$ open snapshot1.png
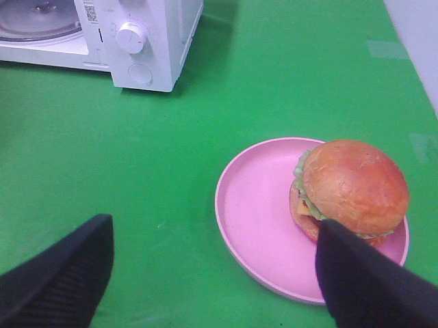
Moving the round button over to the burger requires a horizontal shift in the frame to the right.
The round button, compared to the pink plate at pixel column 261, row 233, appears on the left side in the image.
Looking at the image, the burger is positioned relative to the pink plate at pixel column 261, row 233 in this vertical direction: up.
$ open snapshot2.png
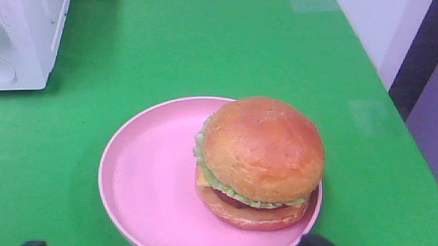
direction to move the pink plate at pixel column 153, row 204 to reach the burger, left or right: right
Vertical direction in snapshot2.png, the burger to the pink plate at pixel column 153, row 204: down.
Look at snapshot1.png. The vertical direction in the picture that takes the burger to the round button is up.
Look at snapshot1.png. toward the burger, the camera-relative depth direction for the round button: closer
